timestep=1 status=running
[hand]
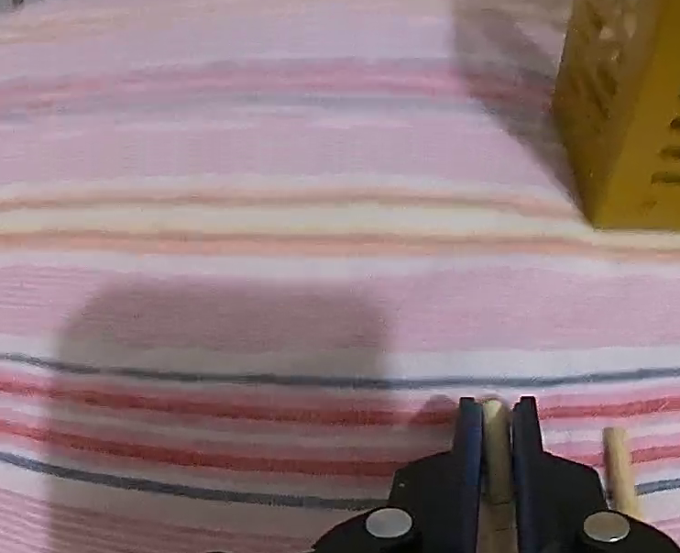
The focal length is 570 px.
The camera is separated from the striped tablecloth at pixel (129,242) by 174 millimetres.
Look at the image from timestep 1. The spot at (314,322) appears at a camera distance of 150 millimetres.
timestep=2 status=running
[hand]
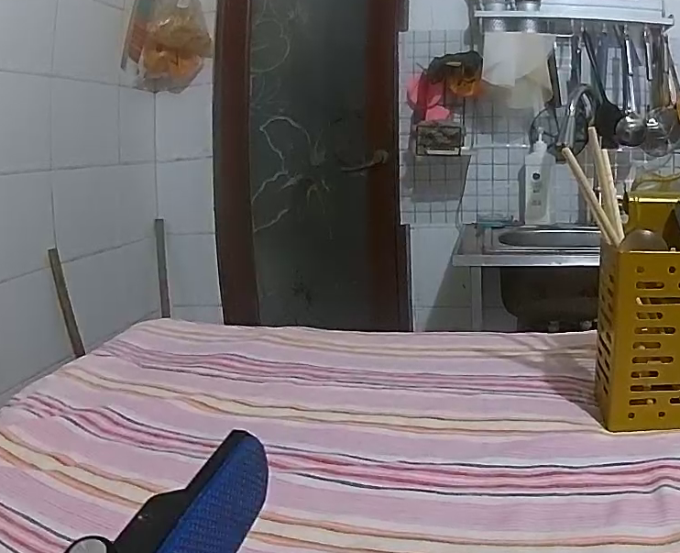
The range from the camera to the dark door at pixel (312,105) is 1745 millimetres.
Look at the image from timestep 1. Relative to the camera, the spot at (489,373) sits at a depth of 135 millimetres.
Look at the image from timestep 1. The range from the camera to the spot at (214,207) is 179 millimetres.
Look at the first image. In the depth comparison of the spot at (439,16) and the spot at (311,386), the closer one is the spot at (311,386).
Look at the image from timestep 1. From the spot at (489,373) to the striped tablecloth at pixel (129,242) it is 117 millimetres.
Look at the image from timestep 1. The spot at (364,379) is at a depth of 139 millimetres.
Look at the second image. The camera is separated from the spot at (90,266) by 1565 millimetres.
